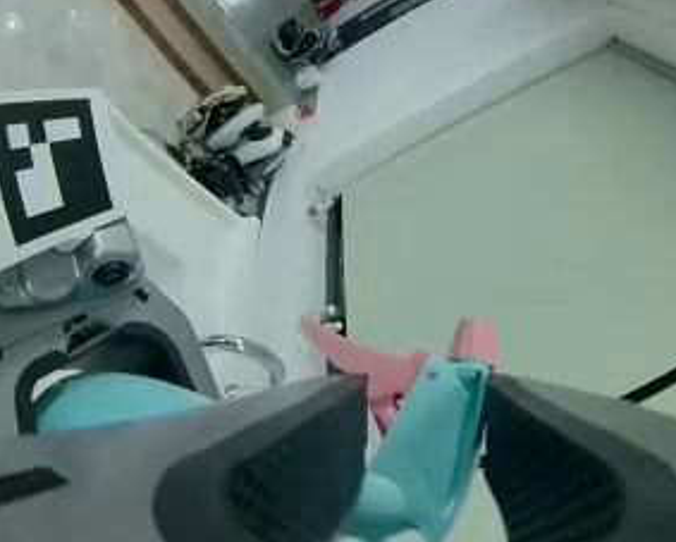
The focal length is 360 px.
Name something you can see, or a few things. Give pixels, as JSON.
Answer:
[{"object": "bottle", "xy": [106, 402]}]

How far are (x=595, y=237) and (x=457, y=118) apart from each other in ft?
4.22

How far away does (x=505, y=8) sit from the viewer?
2247mm

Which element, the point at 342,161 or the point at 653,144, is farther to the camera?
the point at 342,161

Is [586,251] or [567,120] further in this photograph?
[567,120]

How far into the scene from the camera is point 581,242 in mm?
1199

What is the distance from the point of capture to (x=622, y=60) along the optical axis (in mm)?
1476

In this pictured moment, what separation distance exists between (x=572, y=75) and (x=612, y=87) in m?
0.33

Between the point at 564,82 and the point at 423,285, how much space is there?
5.055 feet

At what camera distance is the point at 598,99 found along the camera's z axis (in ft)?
4.81

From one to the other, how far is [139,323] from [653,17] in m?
2.44

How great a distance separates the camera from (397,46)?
2993 millimetres

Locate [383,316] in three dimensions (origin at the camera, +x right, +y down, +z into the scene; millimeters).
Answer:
(200, 208, 1640)

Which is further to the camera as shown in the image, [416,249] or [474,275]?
[416,249]

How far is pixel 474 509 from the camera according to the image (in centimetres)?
100.1

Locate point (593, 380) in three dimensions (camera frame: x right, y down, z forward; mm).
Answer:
(783, 386, 962)

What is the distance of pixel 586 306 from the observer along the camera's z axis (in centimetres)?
108.5

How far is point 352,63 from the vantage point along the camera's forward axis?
339.2cm
